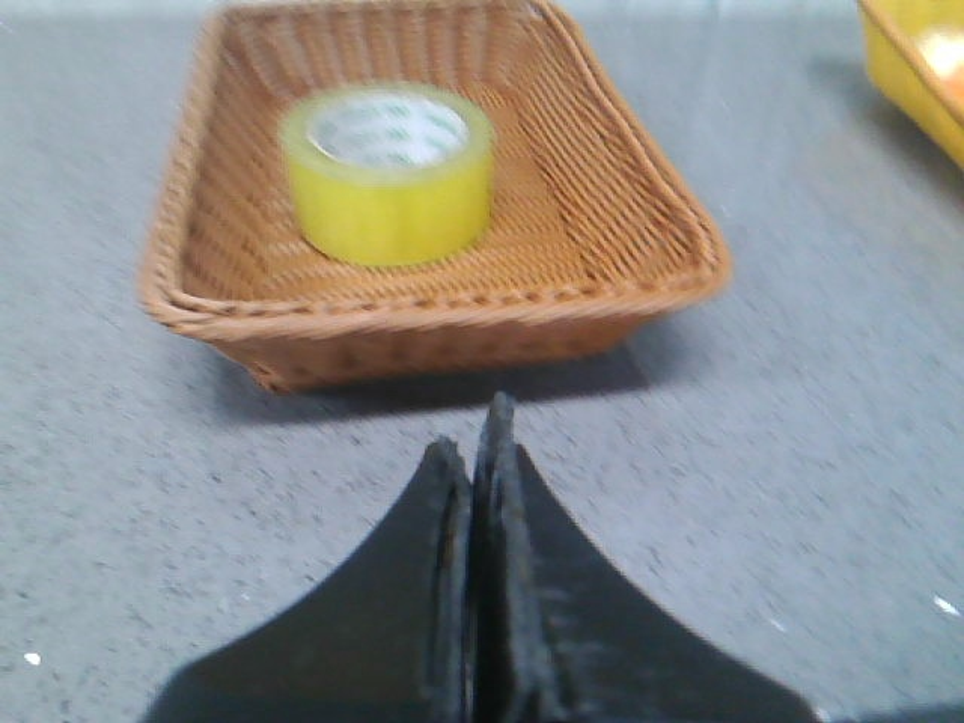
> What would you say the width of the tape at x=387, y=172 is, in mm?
My estimate is 103 mm.
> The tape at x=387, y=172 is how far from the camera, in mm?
The camera is 359 mm from the tape at x=387, y=172.
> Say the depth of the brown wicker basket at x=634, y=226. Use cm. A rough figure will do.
Looks like 37 cm.
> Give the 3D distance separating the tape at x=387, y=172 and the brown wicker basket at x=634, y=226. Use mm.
I get 126 mm.
